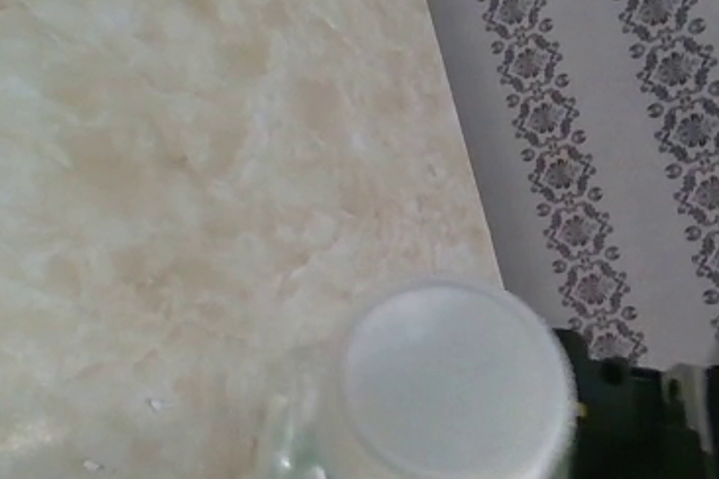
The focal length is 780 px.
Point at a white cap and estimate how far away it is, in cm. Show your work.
Position in the image: (446, 405)
Edges: (336, 365), (564, 457)
Apparent span = sqrt((564 - 336)^2 + (457 - 365)^2) = 246 px
Physical span: about 3.9 cm
Distance = focal length * physical span / apparent span = 780 * 3.9 / 246 = 12.4 cm
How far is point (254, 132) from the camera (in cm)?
55.4
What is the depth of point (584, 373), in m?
0.183
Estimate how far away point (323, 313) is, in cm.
55.9
